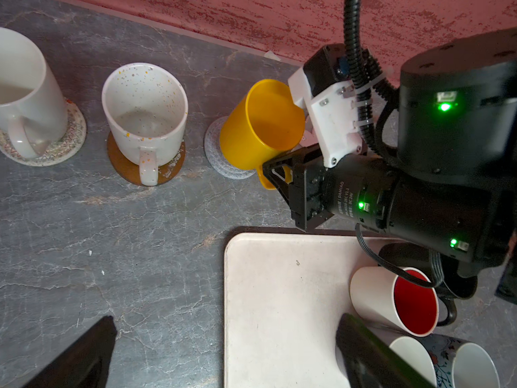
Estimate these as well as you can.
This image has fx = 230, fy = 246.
> Working right-to-left across the frame, which of the black mug at [405, 255] and the beige patterned woven round at [64, 146] gets handled last, the black mug at [405, 255] or the beige patterned woven round at [64, 146]?
the beige patterned woven round
> For the black mug at [405, 255] to have a larger x coordinate than the beige patterned woven round at [64, 146], which way must the x-axis increase across the image: right or left?
right
> Between saying the brown disc coaster at [122, 167] is on the photo's right and saying it is on the photo's left, which is accurate, the second or the first?
the second
> Which of the black mug at [405, 255] or the beige patterned woven round at [64, 146] leaves more empty space between itself and the top of the image?
the black mug
